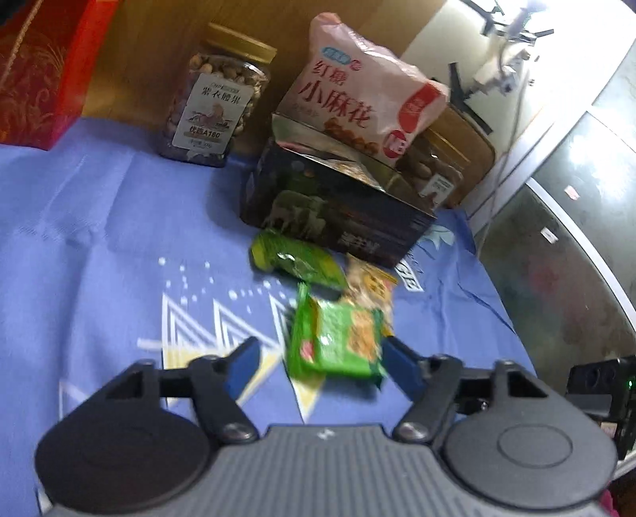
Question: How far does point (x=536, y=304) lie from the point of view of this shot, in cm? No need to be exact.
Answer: Approximately 54 cm.

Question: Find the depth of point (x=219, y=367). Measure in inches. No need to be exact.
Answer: Approximately 4 in.

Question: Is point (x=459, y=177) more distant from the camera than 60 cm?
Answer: No.

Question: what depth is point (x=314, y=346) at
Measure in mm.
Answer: Approximately 201 mm.

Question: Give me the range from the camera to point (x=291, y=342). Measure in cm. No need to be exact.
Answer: Approximately 20 cm.

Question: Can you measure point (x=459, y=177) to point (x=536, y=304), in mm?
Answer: Approximately 351 mm.

